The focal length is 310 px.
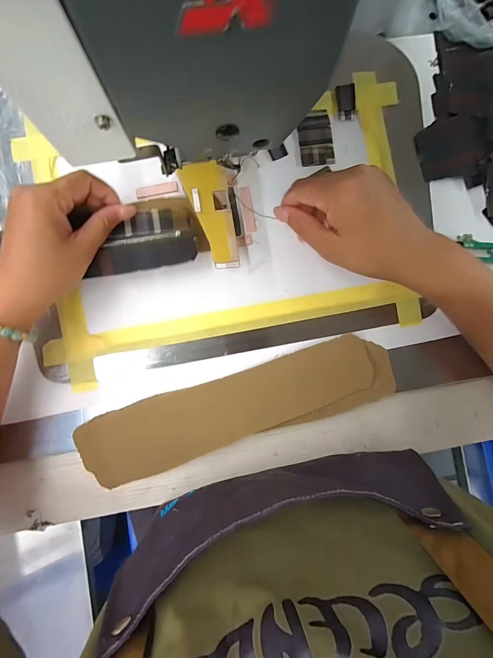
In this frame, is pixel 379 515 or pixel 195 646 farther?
pixel 379 515

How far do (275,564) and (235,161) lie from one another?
319mm

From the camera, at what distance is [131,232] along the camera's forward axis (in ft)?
0.941

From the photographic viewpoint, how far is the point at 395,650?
0.513ft

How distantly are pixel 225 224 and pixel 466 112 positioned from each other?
0.273 metres

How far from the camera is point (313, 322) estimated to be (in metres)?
0.321

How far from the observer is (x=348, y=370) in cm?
31.2

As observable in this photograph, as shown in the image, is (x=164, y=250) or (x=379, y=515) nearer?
(x=379, y=515)

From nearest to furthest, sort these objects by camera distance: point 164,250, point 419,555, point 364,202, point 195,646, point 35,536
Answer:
point 195,646, point 419,555, point 364,202, point 164,250, point 35,536

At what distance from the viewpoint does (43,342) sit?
0.303 meters

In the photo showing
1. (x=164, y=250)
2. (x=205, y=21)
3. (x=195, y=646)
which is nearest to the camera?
(x=205, y=21)

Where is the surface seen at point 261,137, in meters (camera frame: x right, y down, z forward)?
(0.009, -0.121, 0.198)

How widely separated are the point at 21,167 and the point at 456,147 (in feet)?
1.453

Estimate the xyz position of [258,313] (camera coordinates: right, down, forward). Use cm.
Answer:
(1.2, -1.6, 31.4)

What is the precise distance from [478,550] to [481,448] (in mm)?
481

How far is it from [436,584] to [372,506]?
0.048 m

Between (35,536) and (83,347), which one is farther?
(35,536)

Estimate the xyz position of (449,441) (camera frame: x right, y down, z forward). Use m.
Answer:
(0.213, 0.118, 0.328)

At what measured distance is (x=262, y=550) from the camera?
206 millimetres

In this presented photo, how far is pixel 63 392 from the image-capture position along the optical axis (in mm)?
303

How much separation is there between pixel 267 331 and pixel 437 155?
255 mm

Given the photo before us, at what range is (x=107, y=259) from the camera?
282 millimetres

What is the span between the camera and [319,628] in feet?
0.528
